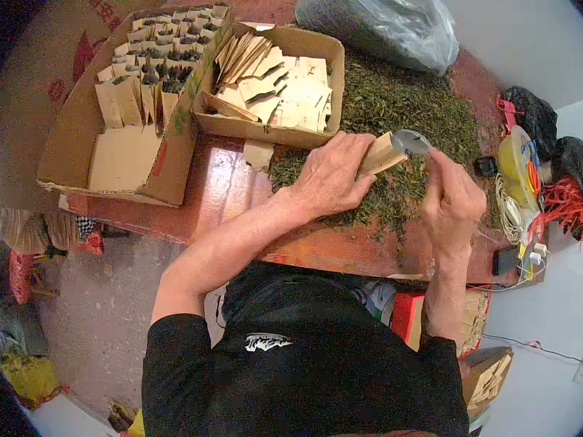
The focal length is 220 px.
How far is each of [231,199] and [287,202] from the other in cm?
10.2

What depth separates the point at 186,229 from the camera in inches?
13.04

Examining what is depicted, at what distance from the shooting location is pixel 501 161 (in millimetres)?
456

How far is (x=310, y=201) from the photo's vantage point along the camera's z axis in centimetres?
29.6

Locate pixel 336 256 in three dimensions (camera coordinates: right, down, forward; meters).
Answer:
(0.075, 0.064, 0.365)

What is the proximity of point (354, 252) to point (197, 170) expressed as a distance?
30.0cm

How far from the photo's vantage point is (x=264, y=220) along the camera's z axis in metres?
0.294

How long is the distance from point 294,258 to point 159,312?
0.738 feet

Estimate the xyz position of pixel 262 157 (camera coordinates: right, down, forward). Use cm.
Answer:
(-4.7, -9.7, 34.3)

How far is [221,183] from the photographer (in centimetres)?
34.7

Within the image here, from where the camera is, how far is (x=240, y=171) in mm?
354

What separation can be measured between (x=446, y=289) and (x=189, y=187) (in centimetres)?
42.5

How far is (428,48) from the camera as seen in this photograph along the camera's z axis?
290mm

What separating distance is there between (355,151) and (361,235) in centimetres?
15.8

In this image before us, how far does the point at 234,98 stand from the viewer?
1.059 ft

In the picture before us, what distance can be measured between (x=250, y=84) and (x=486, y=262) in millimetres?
679

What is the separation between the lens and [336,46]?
0.316 m

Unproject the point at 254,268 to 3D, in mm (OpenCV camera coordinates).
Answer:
(-77, 104, 453)
